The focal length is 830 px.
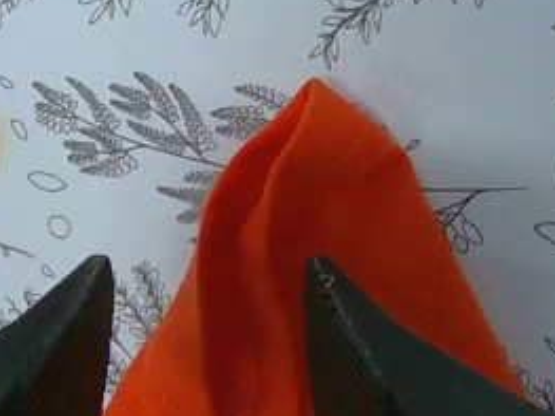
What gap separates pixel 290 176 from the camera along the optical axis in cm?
15.9

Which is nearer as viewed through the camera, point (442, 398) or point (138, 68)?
point (442, 398)

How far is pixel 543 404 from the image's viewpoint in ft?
0.52

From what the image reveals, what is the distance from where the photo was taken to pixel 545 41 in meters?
0.15

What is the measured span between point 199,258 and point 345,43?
0.05 meters

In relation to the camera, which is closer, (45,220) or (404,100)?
(404,100)

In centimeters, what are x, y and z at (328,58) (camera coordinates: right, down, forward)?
(1.0, -3.0, 16.6)

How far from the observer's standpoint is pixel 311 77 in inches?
6.60

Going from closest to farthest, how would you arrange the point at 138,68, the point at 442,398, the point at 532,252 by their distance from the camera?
the point at 442,398
the point at 532,252
the point at 138,68

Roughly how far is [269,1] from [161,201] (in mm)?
50

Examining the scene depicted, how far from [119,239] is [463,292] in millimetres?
78

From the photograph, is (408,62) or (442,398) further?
(408,62)

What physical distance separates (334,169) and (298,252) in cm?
1.8

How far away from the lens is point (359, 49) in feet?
0.54

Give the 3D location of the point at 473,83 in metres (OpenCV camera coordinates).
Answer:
(0.036, -0.023, 0.156)

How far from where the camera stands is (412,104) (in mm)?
160

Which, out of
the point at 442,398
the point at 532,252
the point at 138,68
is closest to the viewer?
the point at 442,398

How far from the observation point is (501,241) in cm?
15.8

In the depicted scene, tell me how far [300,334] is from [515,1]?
0.248 feet

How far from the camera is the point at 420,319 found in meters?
0.16

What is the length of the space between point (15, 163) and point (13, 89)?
0.059ft

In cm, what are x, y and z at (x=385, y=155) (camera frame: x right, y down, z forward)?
(2.0, -1.0, 16.0)

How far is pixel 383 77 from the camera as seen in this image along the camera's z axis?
16.2 cm
